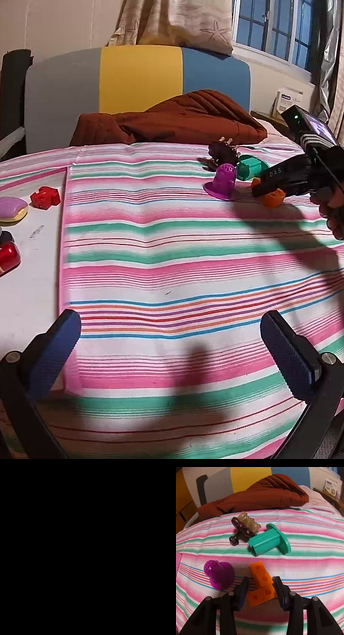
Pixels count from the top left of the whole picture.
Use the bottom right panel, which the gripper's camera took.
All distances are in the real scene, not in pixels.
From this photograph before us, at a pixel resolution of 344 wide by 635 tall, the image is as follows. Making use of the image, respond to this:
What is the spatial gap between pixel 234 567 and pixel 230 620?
108 mm

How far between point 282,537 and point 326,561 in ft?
0.356

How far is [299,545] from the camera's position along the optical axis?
0.499ft

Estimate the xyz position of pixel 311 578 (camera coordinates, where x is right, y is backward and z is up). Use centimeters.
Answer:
(9.0, -11.1, -4.6)

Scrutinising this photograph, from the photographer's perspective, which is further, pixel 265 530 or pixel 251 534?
pixel 265 530

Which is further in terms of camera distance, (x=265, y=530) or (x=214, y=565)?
(x=265, y=530)

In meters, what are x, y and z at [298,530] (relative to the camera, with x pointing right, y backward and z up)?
(0.094, -0.177, 0.054)

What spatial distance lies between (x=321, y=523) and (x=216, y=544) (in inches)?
12.52

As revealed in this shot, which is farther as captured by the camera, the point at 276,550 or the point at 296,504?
the point at 296,504

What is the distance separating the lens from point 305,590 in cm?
10.2

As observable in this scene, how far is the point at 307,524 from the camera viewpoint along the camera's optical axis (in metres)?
0.186

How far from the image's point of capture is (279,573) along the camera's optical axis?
12.6cm

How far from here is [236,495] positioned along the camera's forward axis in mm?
275

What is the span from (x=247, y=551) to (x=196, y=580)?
141 mm

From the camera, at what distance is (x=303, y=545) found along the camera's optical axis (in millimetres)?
151

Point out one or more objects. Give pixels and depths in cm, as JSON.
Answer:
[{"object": "dark brush", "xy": [243, 527], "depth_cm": 13.1}, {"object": "purple perforated cup", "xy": [218, 574], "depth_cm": 10.4}, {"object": "teal spool", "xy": [269, 540], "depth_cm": 12.9}, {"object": "orange L-shaped block", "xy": [262, 584], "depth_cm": 9.7}]

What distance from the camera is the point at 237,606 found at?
57 millimetres

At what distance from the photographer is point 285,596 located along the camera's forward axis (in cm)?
6.7
